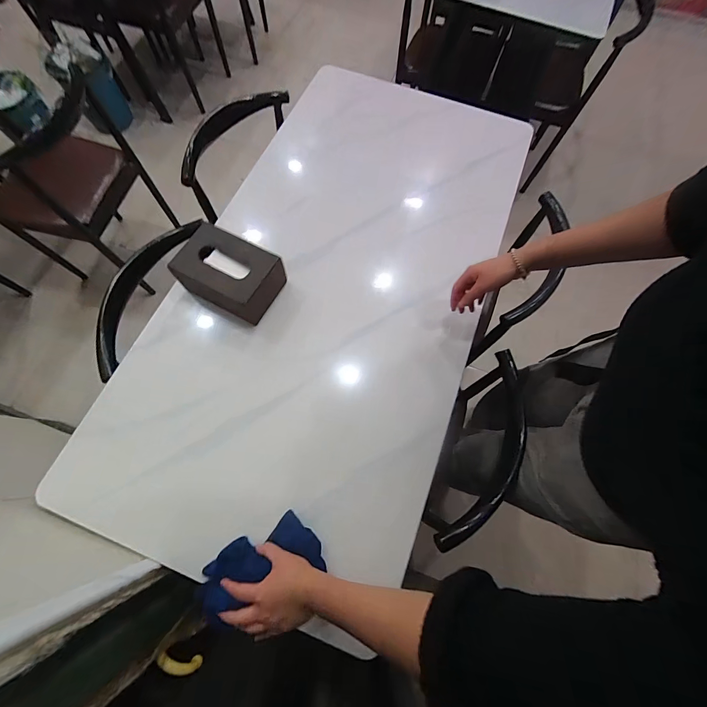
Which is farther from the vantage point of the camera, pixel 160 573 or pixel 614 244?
pixel 160 573

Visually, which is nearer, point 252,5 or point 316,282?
point 316,282

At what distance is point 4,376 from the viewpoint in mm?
1228

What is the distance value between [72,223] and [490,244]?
1212 millimetres

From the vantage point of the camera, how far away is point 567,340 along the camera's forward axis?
4.708 feet

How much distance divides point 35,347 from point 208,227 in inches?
46.82

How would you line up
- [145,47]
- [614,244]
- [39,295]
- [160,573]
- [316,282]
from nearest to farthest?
[614,244], [160,573], [316,282], [39,295], [145,47]

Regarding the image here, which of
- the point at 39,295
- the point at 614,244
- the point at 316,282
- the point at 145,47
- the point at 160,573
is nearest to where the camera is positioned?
the point at 614,244

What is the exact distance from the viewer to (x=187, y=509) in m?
0.525

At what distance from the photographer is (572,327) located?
56.11 inches

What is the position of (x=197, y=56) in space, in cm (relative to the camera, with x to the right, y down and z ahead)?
(-85.6, -163.4, 182.5)

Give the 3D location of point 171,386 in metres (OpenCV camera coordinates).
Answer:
(-0.326, 0.059, 0.593)

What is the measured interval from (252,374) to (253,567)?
297 millimetres

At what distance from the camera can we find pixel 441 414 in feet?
1.912

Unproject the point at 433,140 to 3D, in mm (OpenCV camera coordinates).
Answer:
(219, -580, 903)

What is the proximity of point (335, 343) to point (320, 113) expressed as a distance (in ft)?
2.013

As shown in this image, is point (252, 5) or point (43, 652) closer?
point (43, 652)

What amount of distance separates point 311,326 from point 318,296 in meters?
0.069

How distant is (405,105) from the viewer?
2.746ft

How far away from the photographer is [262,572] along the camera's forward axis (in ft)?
1.516

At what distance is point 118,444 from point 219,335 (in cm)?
24.6

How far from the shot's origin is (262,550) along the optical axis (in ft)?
1.601

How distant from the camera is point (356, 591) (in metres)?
0.413
